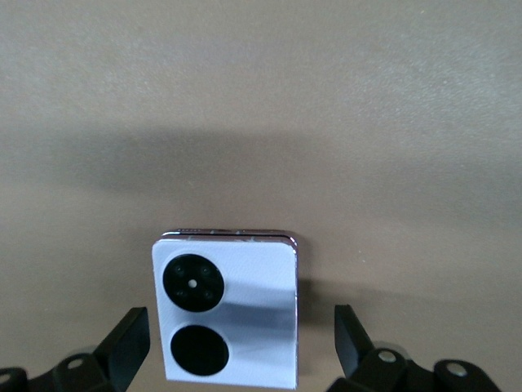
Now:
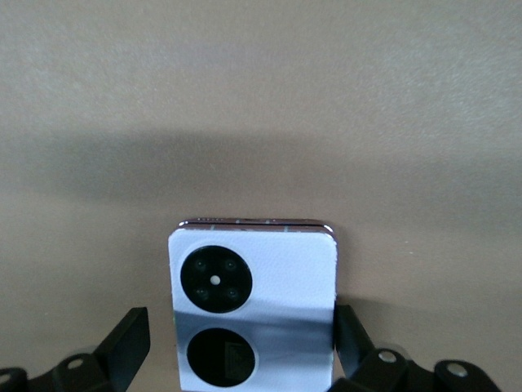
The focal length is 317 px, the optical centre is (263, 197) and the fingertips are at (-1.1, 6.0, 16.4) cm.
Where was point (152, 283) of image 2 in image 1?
[145, 279]
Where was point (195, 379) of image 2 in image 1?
[178, 369]
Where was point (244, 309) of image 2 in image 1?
[218, 308]
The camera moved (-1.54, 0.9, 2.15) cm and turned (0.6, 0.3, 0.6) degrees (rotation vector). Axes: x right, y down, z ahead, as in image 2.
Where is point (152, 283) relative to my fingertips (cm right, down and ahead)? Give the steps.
Same point in image 1: (145, 279)
Lens distortion: small
Without the rotation = (145, 279) rotated by (-0.6, -0.3, -0.6) degrees = (144, 284)
Parallax in x = 144 - 152 = -8 px, too small to triangulate
Depth by eye ≈ 15.8 cm
Right of the camera = (x - centre x) * depth / focal length = (152 - 263) * 15.8 / 317 = -5.5 cm
Down from the camera = (y - centre y) * depth / focal length = (283 - 197) * 15.8 / 317 = 4.3 cm
Offset = (right, down, depth) - fingertips = (-5.5, 4.3, 15.8) - (-1.1, 6.0, 16.4) = (-4.4, -1.7, -0.6) cm
Between the fingers? maybe
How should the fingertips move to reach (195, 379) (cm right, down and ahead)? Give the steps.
Same point in image 1: (178, 369)
Lens distortion: small, but there's too little parallax to triangulate reliably
Depth by eye ≈ 14.6 cm
Right of the camera = (x - centre x) * depth / focal length = (195 - 263) * 14.6 / 317 = -3.1 cm
Down from the camera = (y - centre y) * depth / focal length = (379 - 197) * 14.6 / 317 = 8.4 cm
Offset = (right, down, depth) - fingertips = (-3.1, 8.4, 14.6) - (-1.1, 6.0, 16.4) = (-2.0, 2.4, -1.8) cm
Between the fingers? no
